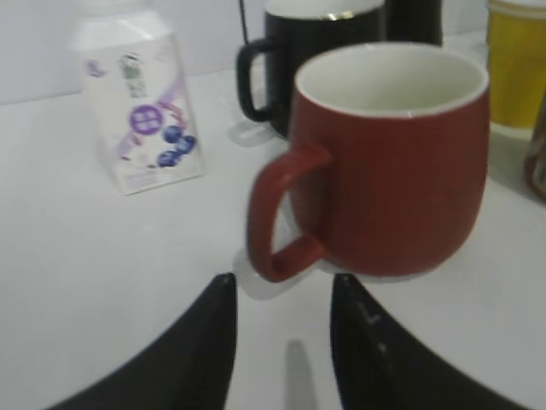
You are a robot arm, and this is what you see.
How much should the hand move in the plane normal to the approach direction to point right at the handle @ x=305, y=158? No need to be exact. The offset is 0 in right and 1 in up.
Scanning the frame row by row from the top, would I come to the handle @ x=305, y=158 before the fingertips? Yes.
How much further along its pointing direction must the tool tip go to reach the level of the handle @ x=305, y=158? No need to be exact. Looks like 2 in.
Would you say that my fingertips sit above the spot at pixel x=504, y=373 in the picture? Yes.
